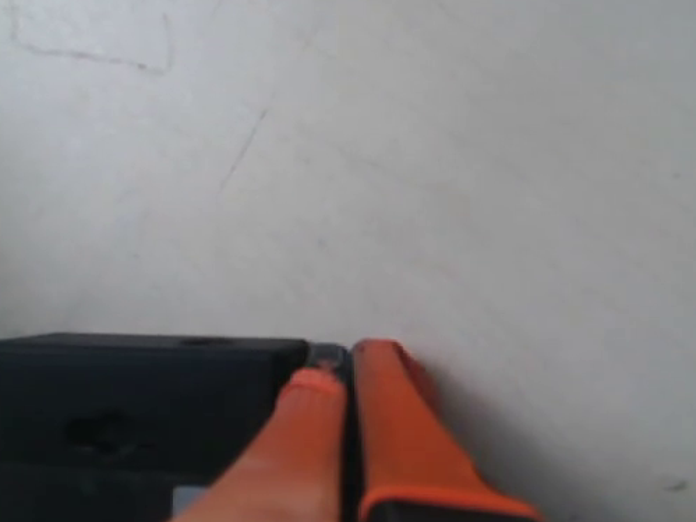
the box @ x=109, y=434 z distance from camera	4 in
the spot at pixel x=660, y=348 z distance from camera	5 in
the spot at pixel x=31, y=102 z distance from camera	5 in
